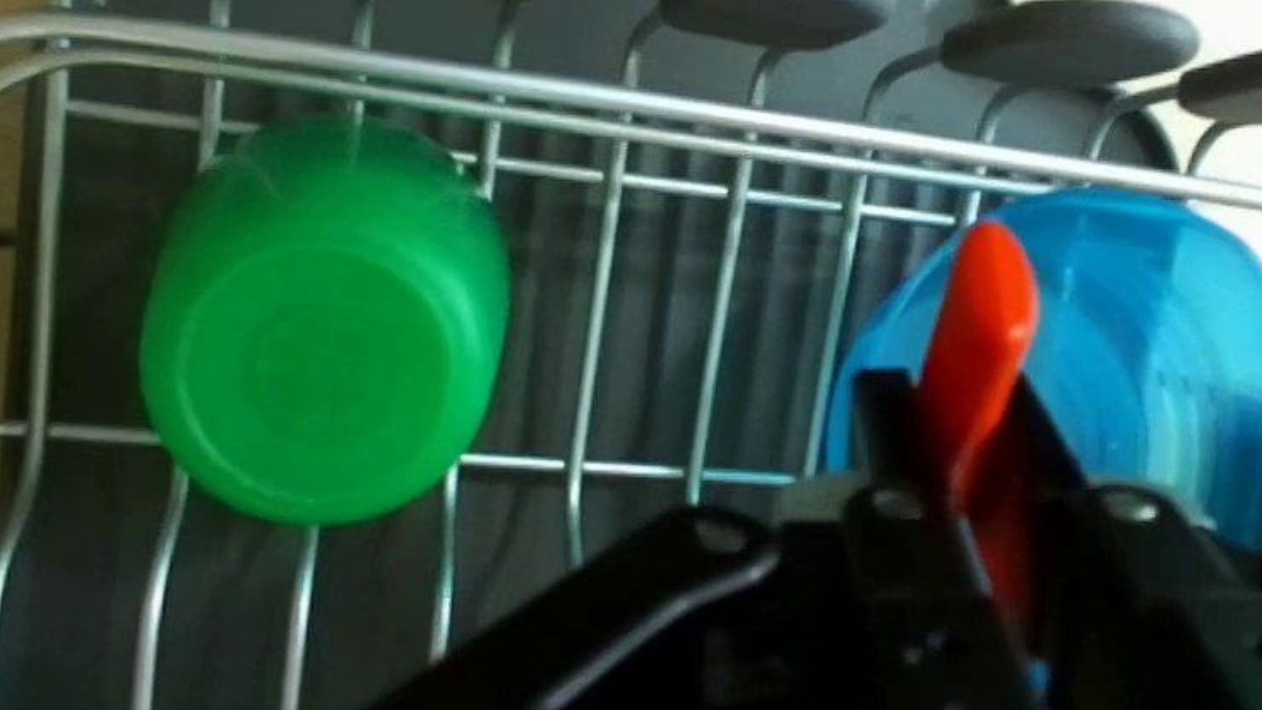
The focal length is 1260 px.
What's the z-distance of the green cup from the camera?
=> 20.9 cm
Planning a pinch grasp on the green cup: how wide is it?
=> 5.9 cm
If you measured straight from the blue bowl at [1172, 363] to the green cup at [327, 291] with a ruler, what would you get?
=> 22.3 cm
